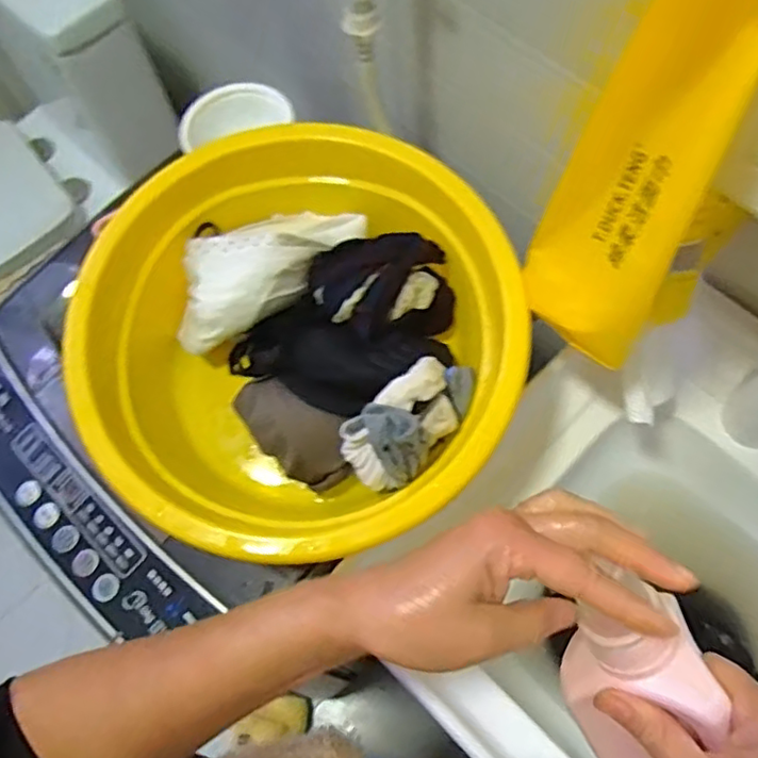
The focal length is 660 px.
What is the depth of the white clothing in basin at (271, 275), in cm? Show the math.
Edges: (179, 343), (366, 216)
Actual size ≈ 20.0 cm
Size in pixels = √((366 - 179)² + (343 - 216)²) = 226 px
Depth = focal length · actual size / size in pixels = 660 · 20.0 / 226 = 58.4 cm
